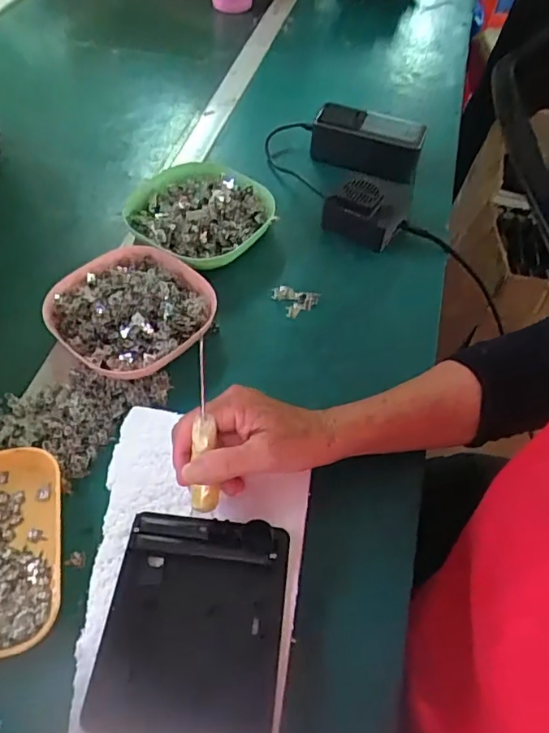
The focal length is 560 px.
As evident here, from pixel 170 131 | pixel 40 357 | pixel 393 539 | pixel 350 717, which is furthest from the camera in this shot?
pixel 170 131

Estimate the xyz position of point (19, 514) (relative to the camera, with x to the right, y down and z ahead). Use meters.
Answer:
(-0.187, 0.109, 0.414)

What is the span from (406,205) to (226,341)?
26.2 centimetres

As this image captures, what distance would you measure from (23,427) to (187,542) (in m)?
0.17

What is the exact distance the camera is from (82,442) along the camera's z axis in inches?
17.58

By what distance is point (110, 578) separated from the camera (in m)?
0.38

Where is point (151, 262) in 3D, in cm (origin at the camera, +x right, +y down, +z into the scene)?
(-12.1, -10.2, 55.5)

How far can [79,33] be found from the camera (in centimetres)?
86.7

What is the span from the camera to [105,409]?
1.531 ft

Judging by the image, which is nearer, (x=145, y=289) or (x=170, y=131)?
(x=145, y=289)

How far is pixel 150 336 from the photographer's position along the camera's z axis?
0.49m

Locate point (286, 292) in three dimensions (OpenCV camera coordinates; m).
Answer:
(0.012, -0.074, 0.562)

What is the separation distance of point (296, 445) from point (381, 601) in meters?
0.14

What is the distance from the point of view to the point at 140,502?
16.26 inches

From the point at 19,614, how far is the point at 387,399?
11.57 inches

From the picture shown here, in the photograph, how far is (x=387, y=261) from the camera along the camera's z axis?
60.1 centimetres

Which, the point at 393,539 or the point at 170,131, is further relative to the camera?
the point at 170,131

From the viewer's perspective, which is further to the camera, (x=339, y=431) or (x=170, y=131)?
(x=170, y=131)

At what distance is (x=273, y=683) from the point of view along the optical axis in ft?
1.13

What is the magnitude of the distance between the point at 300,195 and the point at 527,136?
678mm

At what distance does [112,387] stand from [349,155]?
1.323 feet

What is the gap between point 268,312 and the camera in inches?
21.55

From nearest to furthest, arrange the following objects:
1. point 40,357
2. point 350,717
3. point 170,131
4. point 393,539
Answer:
1. point 350,717
2. point 393,539
3. point 40,357
4. point 170,131
